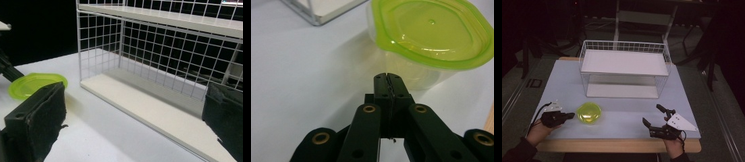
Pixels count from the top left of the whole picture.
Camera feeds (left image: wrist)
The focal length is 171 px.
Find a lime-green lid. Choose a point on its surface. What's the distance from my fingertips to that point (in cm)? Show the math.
Where the fingertips would meet: at (130, 93), depth ≈ 11.2 cm
Lime-green lid: at (35, 84), depth ≈ 33.5 cm
Forward = object depth - fingertip depth = 33.5 - 11.2 = 22.3 cm
Right of the fingertips ≈ -17.0 cm
Down from the fingertips ≈ -0.5 cm
Distance = sqrt(forward^2 + right^2 + down^2) = sqrt(22.3^2 + (-17.0)^2 + (-0.5)^2) = 28.0 cm
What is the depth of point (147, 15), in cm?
26.5
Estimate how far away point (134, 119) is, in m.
0.346
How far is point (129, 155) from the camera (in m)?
0.271
